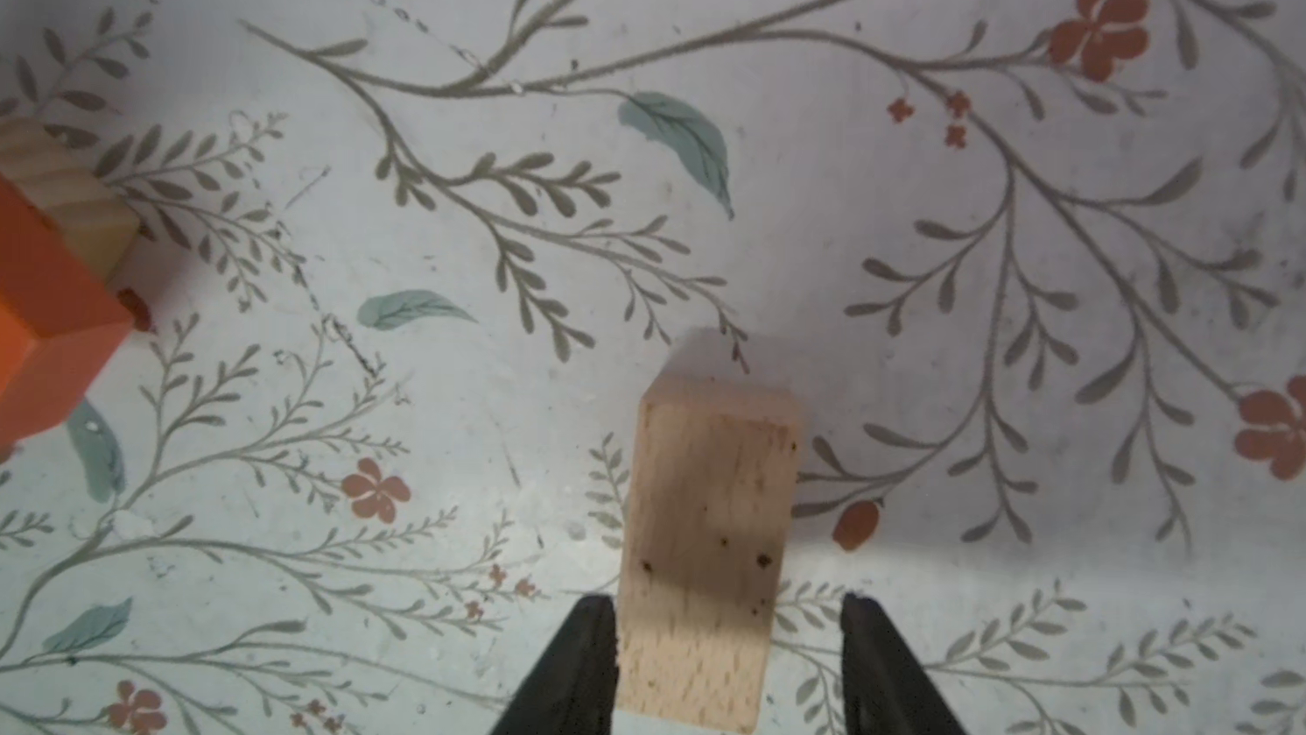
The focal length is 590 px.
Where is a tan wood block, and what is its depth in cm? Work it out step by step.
Pixel: (713, 466)
Edge pixels: (624, 542), (781, 564)
Size in the image = sqrt((781 - 624)^2 + (564 - 542)^2) = 159 px
True size: about 2.9 cm
Depth = focal length * true size / size in the image = 590 * 2.9 / 159 = 10.8 cm
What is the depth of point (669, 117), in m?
0.109
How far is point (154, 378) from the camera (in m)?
0.128
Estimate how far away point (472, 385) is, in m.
0.121
